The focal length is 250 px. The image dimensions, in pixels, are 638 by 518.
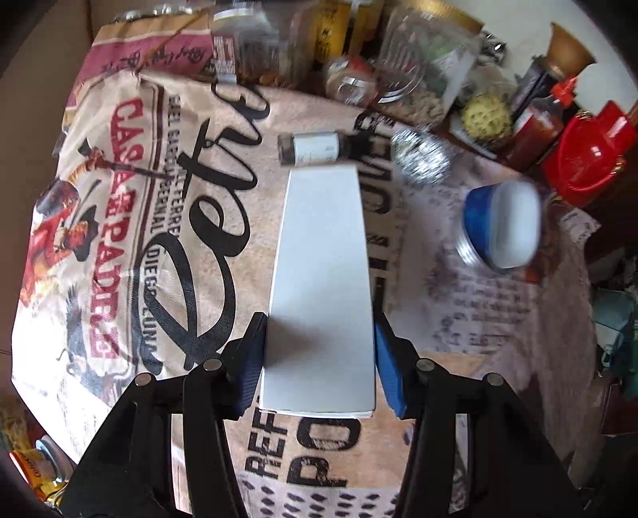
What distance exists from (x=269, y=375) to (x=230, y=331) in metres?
0.056

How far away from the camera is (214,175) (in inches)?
7.26

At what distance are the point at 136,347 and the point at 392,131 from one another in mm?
297

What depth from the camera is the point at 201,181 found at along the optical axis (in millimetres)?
181

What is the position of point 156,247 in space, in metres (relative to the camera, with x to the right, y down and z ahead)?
(-0.125, -0.007, 0.159)

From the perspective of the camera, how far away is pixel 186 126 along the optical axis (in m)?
0.188

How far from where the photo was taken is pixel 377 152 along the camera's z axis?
209 mm

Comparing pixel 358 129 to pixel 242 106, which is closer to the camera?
pixel 242 106

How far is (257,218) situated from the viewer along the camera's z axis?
17.4cm

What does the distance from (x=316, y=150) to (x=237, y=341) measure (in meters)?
0.150

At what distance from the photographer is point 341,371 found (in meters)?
0.098

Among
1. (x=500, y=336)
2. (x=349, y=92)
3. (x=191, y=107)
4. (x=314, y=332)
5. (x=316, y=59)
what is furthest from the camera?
(x=316, y=59)

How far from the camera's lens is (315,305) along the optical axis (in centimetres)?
11.9

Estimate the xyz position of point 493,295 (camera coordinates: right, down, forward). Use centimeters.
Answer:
(14.7, 3.3, 16.9)

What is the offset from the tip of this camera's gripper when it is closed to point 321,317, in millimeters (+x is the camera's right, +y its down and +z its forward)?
(1, -6, -16)

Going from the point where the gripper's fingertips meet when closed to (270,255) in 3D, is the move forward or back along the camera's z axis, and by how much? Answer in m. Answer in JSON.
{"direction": "forward", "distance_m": 0.035}

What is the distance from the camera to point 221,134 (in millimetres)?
199

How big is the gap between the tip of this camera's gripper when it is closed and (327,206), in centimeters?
7.0

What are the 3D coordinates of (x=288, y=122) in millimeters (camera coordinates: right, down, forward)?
(-28, -124, 201)

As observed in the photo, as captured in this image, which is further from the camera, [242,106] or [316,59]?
[316,59]

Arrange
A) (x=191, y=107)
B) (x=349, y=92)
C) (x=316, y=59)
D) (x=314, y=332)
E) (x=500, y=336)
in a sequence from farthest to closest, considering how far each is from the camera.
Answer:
(x=316, y=59), (x=349, y=92), (x=191, y=107), (x=500, y=336), (x=314, y=332)

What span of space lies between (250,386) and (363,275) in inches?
3.03

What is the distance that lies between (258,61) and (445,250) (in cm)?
22.9

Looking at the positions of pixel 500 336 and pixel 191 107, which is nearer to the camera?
pixel 500 336

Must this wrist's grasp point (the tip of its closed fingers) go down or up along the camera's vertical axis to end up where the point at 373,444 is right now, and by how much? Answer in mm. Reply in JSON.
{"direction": "down", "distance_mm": 89}

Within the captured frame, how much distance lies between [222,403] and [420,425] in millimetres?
61

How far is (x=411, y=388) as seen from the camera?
0.226 feet
